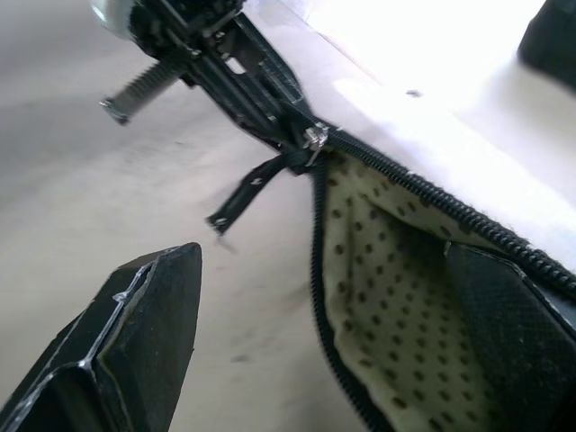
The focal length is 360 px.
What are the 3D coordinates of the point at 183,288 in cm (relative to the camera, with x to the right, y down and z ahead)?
(-2.4, 1.8, 8.7)

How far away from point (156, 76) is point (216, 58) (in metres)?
0.030

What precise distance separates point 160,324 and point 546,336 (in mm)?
72

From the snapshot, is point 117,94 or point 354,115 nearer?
point 117,94

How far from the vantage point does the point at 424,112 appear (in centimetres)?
28.9

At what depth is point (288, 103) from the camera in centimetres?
14.7

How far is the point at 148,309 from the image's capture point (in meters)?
0.066

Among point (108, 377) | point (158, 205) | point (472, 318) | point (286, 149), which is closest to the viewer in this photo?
point (108, 377)

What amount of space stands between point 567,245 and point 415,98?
15.7 centimetres

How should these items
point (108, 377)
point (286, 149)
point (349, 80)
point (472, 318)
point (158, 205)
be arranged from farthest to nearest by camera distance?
point (349, 80)
point (158, 205)
point (286, 149)
point (472, 318)
point (108, 377)

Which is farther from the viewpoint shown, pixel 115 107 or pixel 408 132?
pixel 408 132

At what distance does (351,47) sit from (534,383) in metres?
0.336

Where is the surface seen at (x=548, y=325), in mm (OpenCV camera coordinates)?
(47, 19, 62)

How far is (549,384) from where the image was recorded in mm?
61

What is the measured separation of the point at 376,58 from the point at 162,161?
22.2cm

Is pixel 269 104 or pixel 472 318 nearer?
pixel 472 318

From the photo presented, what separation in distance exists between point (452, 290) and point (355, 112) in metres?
0.211

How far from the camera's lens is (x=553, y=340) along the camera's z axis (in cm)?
6.1

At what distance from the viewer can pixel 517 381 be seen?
2.69 inches

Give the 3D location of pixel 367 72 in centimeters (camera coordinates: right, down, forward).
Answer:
(7.7, -13.0, 31.6)

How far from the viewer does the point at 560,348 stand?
59 millimetres

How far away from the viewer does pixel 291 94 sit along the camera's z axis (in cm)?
14.9

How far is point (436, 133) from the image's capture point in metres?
0.275
